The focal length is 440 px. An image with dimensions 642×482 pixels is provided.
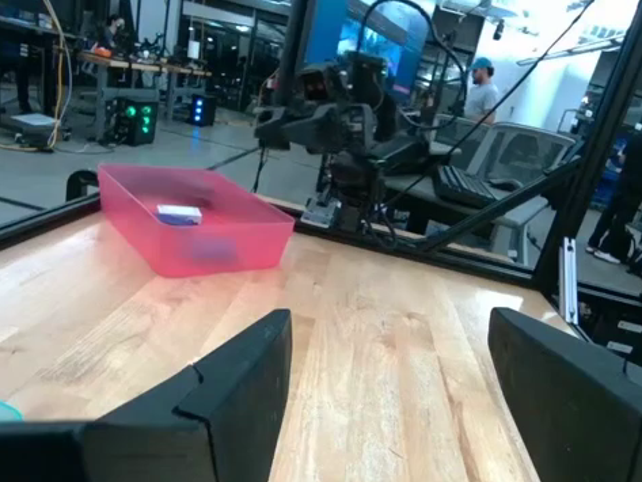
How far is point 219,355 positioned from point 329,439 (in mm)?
284

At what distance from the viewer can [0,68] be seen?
374.2cm

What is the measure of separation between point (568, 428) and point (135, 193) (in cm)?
71.3

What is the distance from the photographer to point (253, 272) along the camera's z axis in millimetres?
577

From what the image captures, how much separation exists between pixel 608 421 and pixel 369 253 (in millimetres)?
682

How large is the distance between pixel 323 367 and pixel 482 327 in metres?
0.255

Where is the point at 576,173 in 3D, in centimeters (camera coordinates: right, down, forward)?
(41.5, -11.1, 68.9)

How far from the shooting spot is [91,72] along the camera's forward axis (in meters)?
4.154

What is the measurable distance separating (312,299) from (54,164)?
3.713m

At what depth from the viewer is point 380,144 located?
0.790 metres

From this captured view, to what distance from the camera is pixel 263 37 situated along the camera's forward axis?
4856mm

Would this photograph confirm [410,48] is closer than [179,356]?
No

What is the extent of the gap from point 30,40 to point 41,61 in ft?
0.548

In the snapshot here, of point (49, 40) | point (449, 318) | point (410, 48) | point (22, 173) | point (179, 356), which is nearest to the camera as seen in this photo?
point (179, 356)

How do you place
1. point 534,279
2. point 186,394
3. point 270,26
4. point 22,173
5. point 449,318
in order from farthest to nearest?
point 270,26 > point 22,173 > point 534,279 > point 449,318 > point 186,394

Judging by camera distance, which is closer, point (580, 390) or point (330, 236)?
point (580, 390)

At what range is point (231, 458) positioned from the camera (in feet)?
0.221

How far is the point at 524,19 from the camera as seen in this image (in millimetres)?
4156

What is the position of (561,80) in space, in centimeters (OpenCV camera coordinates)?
(223.0, -148.7, 394.1)

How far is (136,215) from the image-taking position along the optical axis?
1.774ft

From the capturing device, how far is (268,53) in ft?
16.127

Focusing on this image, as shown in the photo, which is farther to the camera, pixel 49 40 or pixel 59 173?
pixel 49 40

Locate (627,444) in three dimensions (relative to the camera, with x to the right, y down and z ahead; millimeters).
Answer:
(43, 29, 58)
